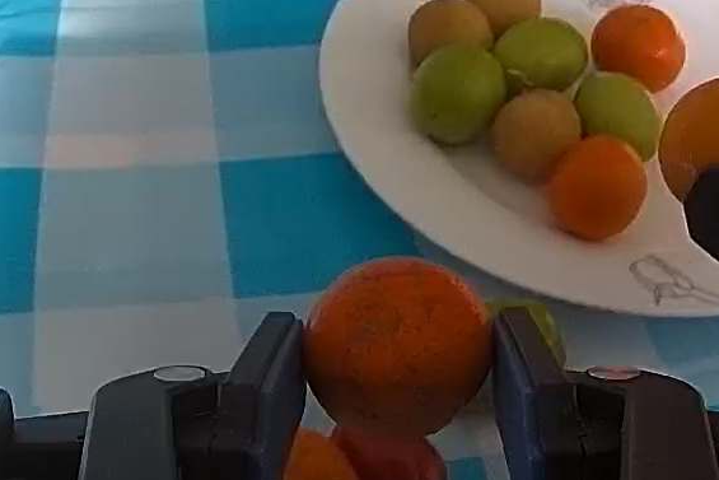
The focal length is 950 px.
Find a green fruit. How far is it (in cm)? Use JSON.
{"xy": [456, 89], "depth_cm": 29.3}
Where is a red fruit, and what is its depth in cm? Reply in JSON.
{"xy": [400, 474], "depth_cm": 20.7}
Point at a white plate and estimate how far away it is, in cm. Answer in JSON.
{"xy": [456, 199], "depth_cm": 28.1}
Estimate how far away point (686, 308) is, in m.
0.250
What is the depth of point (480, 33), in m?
0.318
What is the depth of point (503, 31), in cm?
33.4
